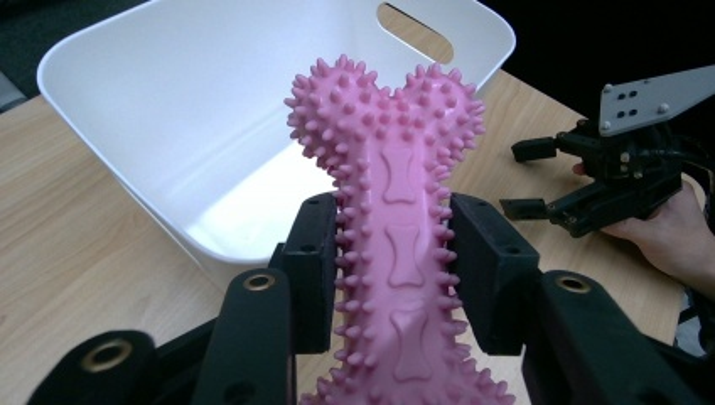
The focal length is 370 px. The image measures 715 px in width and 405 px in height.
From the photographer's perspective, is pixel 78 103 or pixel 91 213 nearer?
pixel 78 103

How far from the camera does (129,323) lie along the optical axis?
0.865 ft

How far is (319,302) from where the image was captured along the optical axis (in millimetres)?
77

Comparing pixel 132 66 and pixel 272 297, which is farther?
pixel 132 66

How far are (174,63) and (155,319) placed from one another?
185mm

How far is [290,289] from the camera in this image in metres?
0.075

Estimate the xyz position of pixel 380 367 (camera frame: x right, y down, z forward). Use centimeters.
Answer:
(0.5, 3.3, 7.4)

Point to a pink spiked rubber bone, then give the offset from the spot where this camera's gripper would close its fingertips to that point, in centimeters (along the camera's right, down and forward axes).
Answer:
[397, 194], offset (0.0, -0.9, -2.3)

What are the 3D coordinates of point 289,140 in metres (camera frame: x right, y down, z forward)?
(-0.067, -0.060, 0.357)

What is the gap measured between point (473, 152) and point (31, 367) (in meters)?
0.406

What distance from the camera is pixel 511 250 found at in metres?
0.075

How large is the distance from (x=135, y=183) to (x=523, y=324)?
0.891ft

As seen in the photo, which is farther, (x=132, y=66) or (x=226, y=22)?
(x=226, y=22)

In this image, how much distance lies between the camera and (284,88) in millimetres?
359

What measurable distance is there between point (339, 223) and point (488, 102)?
39.3 centimetres

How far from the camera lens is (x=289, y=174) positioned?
33.9cm

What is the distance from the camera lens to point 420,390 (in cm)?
7.1

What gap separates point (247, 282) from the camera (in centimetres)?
7.0
